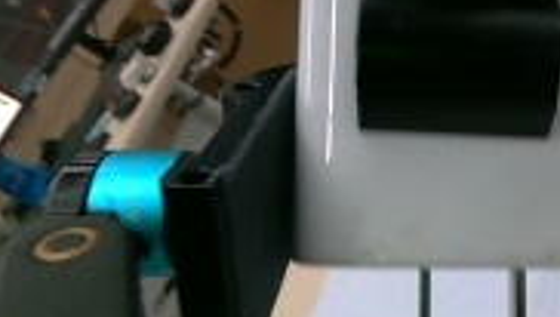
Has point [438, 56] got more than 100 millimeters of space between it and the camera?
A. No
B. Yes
A. No
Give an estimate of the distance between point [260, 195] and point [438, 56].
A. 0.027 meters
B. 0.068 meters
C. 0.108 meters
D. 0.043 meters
A. 0.027 meters
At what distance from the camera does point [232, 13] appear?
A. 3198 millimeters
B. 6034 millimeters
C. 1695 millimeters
A. 3198 millimeters
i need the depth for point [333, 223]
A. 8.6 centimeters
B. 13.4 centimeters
A. 8.6 centimeters
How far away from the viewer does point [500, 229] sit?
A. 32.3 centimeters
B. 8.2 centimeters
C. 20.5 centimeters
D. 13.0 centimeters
B. 8.2 centimeters
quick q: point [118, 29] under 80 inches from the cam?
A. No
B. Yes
A. No
